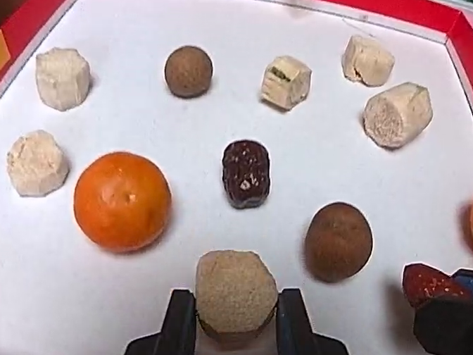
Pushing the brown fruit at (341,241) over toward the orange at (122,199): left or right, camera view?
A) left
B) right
A
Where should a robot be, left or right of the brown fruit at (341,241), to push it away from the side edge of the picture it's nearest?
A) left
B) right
B
